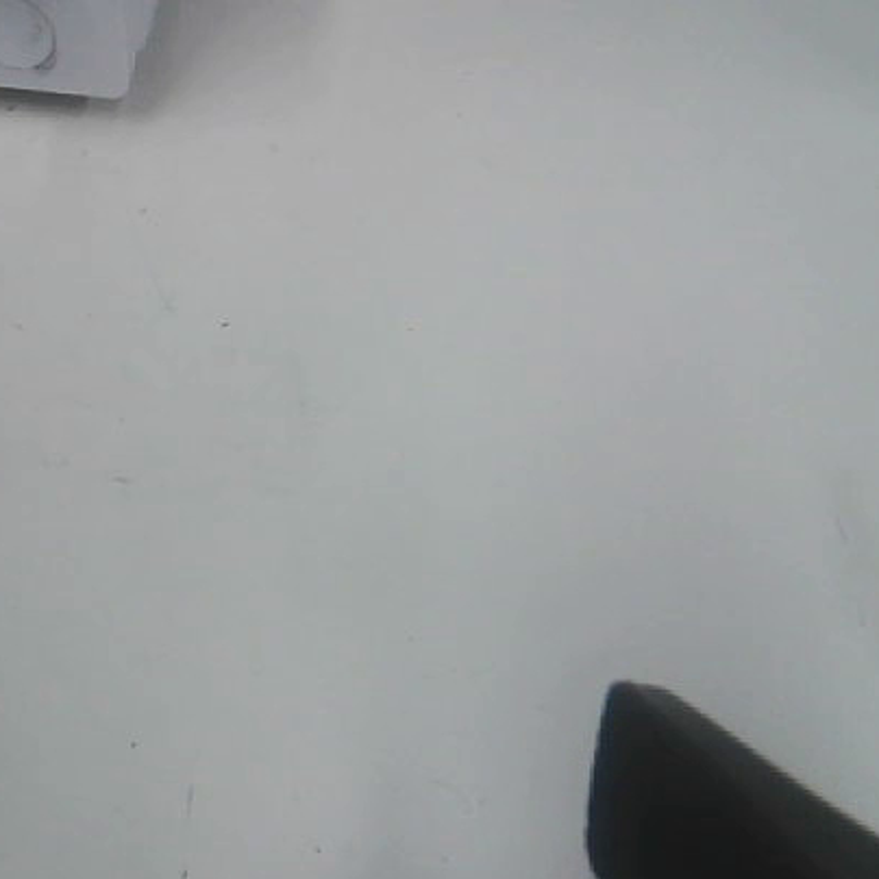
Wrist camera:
To center the gripper's aim on the round button, which vertical direction in the camera picture? I'd say up.
gripper has to go right for the round button? Return a boolean. false
How far in front of the end effector tip, along its axis, is the round button? The round button: 37.5 centimetres.
